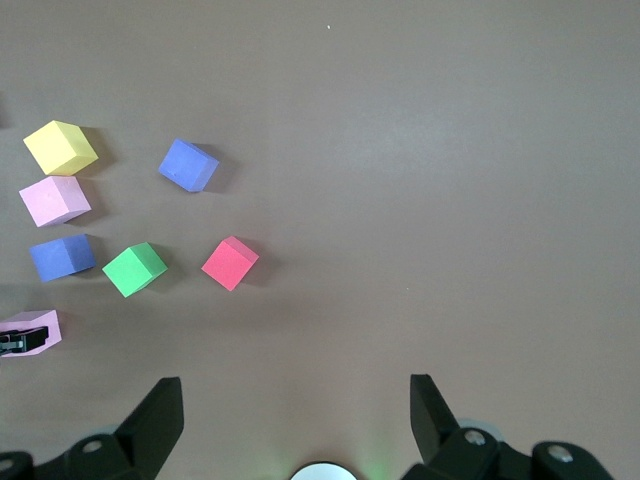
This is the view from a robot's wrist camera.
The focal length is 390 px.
In which direction, leftward or rightward from the camera, would a sideways sweep of the purple block at (x=27, y=320) bring it into contact with the pink block at (x=230, y=262)?
=> rightward
For a person facing the camera, which one is on their right, the purple block at (x=27, y=320) or the green block at (x=138, y=265)?
=> the purple block
